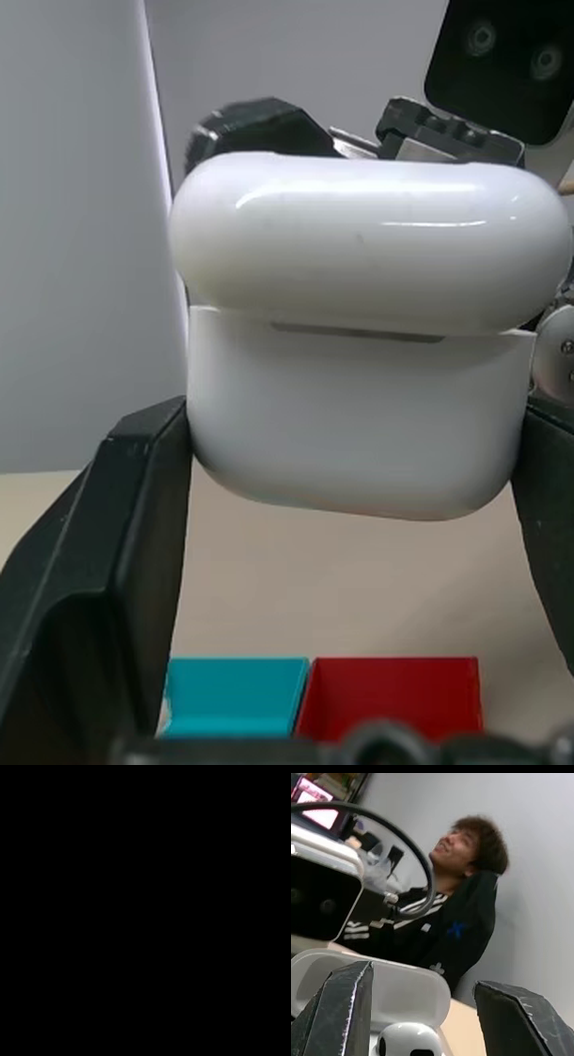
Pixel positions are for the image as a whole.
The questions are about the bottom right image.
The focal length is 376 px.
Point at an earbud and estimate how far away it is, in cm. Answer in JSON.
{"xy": [409, 1047], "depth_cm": 10.7}
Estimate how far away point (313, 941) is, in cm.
18.7
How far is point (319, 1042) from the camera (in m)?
0.06
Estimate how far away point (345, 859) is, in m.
0.17
